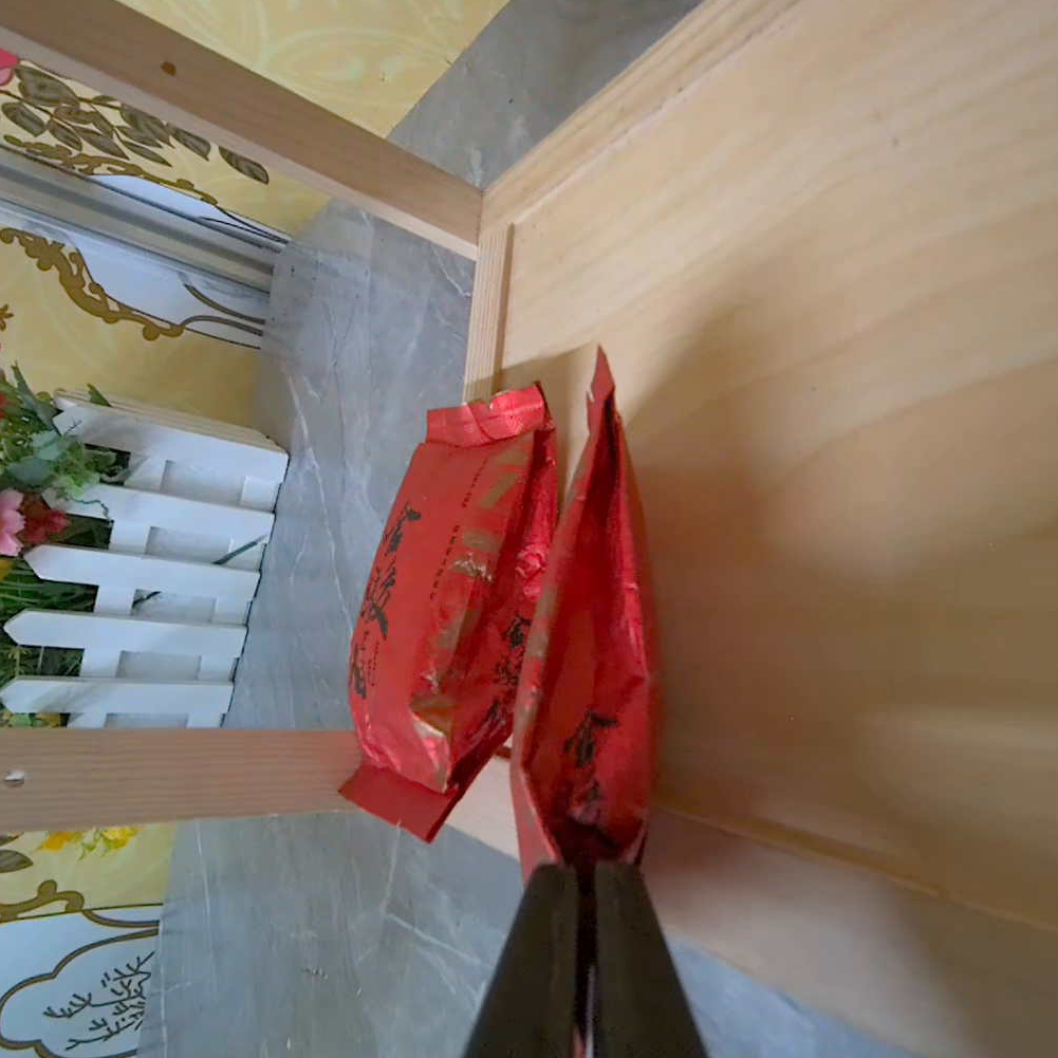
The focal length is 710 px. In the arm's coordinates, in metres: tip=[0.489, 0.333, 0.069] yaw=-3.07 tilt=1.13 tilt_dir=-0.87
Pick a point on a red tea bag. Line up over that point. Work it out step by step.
Red tea bag: pixel (439, 635)
Going straight down, the gripper lands at: (740, 883)
Offset right in the picture ≈ -0.059 m
Offset up in the picture ≈ 0.042 m
Picture right, in the arm's axes = (cos(yaw), sin(yaw)) = (cos(-3.07), sin(-3.07)) = (-0.997, -0.072)
Picture up, in the arm's axes = (-sin(yaw), cos(yaw)) = (0.072, -0.997)
Move = offset right × picture right + offset up × picture up = -0.059 × (-0.997, -0.072) + 0.042 × (0.072, -0.997) = (0.062, -0.038) m
New position = tip + move = (0.489, 0.333) + (0.062, -0.038) = (0.551, 0.295) m
Length of the move = √(0.062² + (-0.038)²) = 0.073 m
Already lined up (within 0.02 m)? 0.073 ≥ 0.02, so no
